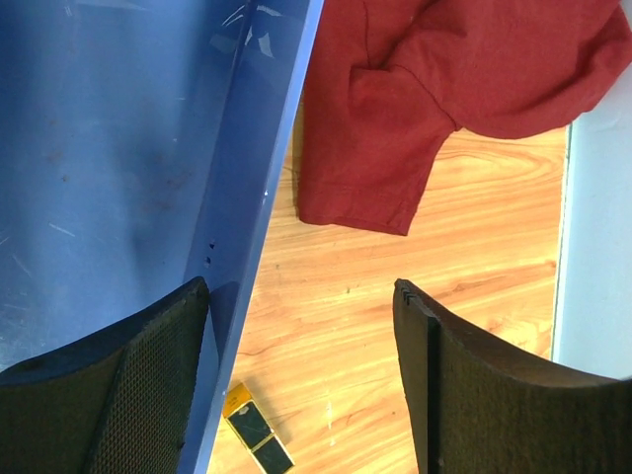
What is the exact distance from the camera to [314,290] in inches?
12.95

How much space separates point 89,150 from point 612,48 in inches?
19.41

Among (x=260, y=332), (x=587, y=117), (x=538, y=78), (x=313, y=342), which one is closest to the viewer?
(x=260, y=332)

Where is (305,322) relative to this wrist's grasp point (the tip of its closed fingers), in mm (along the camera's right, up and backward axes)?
(-3, -48, -181)

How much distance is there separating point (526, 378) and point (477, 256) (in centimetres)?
36.2

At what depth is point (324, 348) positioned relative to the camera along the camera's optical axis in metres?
0.343

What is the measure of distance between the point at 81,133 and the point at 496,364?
7.46 inches

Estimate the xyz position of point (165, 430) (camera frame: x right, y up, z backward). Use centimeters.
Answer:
(-3.7, -4.7, -10.4)

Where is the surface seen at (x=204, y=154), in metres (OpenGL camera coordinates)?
(-0.054, 0.040, -0.209)

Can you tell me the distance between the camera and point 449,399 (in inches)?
3.34

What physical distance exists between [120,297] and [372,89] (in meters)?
0.208

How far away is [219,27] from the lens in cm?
20.0

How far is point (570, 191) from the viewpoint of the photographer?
0.526 metres

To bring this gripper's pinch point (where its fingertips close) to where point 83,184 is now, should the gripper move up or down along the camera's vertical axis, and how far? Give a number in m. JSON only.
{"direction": "up", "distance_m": 0.042}

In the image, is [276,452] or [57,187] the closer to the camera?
[57,187]

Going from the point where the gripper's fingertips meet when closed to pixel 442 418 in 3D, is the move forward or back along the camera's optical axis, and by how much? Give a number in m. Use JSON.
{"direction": "back", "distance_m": 0.059}

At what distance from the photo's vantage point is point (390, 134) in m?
0.307

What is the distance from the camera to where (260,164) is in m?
0.152

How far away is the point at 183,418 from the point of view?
118mm

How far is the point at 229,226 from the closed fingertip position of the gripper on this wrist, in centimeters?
4.1

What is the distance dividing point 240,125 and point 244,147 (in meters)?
0.016

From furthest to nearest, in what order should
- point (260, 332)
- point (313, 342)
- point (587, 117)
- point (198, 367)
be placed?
point (587, 117), point (313, 342), point (260, 332), point (198, 367)

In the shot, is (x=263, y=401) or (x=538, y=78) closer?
(x=263, y=401)

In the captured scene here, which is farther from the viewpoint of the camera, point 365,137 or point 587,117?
point 587,117

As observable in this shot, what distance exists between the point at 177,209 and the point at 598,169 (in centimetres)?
49.8

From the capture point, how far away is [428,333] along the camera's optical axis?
100 millimetres

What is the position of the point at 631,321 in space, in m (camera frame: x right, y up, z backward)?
(0.368, -0.099, -0.489)
